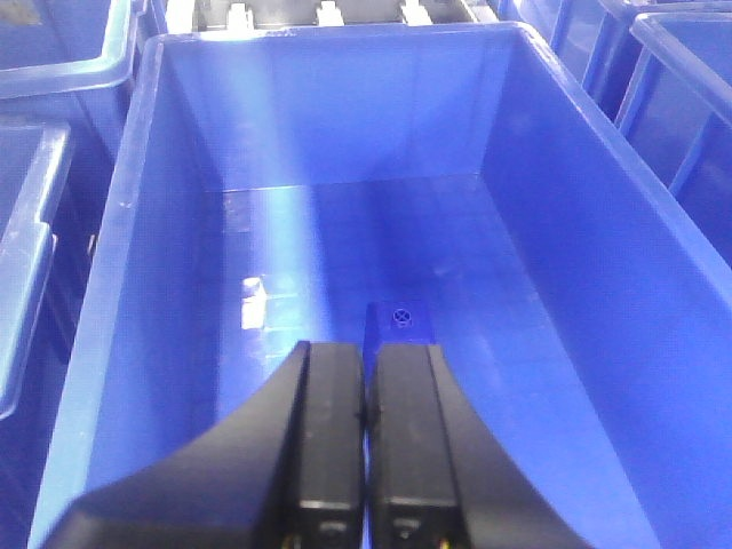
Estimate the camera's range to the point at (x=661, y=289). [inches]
13.6 inches
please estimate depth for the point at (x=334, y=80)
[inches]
21.0 inches
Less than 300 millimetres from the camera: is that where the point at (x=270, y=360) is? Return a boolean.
false
